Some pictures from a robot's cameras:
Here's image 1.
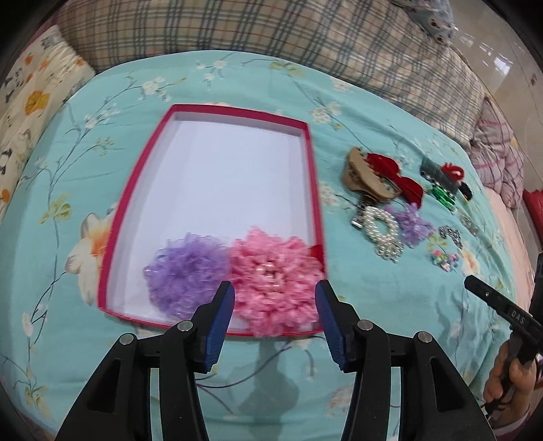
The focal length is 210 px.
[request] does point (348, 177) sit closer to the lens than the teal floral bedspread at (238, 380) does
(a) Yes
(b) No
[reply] (b)
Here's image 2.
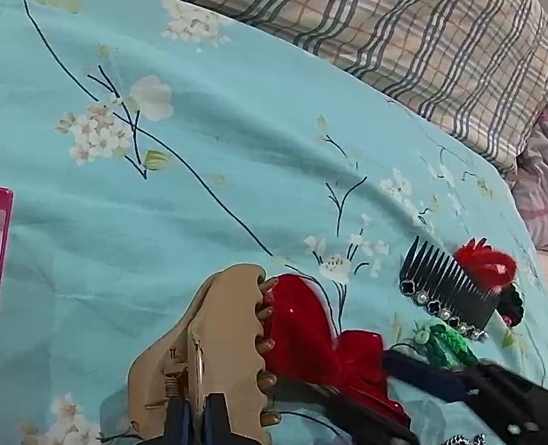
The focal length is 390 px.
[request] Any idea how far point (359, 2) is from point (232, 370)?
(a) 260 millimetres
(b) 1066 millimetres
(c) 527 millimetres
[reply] (c)
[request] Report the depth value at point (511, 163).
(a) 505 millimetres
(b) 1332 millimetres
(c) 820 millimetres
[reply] (c)
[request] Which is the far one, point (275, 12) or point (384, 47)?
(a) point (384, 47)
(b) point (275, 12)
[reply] (a)
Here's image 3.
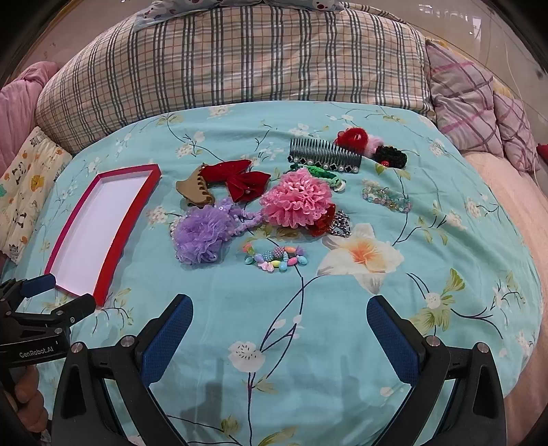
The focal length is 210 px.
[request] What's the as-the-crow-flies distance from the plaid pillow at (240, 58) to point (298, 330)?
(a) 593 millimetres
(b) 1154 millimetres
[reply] (a)
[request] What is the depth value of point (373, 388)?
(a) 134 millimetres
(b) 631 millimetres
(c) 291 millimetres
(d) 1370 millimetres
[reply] (a)
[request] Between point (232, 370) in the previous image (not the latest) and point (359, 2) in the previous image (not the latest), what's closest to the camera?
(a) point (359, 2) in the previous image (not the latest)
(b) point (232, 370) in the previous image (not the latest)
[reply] (b)
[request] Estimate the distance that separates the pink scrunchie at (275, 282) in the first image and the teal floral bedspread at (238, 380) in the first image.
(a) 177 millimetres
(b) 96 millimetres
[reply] (b)
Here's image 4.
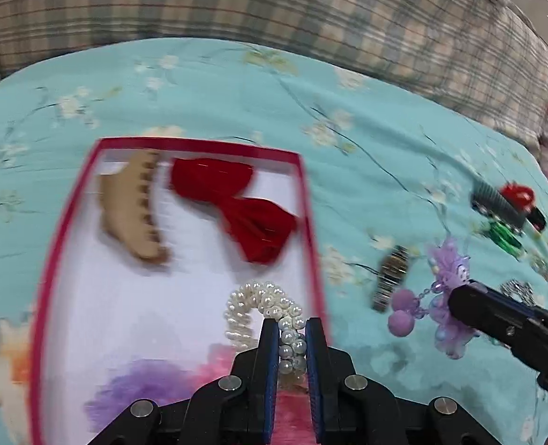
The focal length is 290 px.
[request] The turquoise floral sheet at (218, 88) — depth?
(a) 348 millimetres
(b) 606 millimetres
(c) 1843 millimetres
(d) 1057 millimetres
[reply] (a)
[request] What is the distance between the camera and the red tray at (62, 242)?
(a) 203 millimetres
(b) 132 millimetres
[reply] (a)
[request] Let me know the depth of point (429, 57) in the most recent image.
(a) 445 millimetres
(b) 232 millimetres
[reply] (a)
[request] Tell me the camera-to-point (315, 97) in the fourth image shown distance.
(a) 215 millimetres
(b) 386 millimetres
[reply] (b)
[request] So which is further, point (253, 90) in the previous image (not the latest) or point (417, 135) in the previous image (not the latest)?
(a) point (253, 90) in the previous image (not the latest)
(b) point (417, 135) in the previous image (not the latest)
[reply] (a)
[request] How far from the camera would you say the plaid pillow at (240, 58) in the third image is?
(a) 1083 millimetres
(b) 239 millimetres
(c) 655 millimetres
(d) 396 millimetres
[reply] (d)
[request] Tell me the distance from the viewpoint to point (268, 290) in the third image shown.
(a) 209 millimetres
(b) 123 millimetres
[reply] (a)
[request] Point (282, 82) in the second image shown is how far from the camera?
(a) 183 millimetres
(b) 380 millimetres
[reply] (b)
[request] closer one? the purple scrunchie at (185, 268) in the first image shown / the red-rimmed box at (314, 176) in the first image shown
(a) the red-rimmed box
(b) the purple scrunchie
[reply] (b)
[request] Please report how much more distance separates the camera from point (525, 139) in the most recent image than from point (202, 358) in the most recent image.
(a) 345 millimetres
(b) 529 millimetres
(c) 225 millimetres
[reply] (a)
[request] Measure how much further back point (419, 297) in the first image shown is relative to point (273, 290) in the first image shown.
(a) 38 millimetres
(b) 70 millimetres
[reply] (a)
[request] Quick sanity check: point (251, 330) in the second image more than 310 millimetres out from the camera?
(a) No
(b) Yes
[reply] (a)
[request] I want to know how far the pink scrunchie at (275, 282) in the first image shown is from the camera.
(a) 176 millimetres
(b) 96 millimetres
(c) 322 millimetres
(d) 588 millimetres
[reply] (a)
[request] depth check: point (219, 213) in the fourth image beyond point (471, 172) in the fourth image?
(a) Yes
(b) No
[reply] (b)
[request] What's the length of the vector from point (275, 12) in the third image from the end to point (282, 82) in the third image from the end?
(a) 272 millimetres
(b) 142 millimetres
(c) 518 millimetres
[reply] (b)
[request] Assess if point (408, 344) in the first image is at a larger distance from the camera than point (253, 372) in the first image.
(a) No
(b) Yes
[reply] (a)
